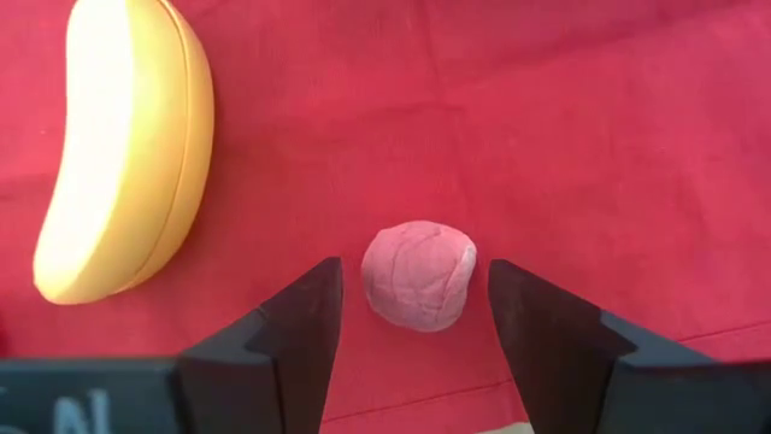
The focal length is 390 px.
Required end-effector translation to the small pink-red fruit? A rough figure will do. -> 1 mm left, 2 mm up and 2 mm forward
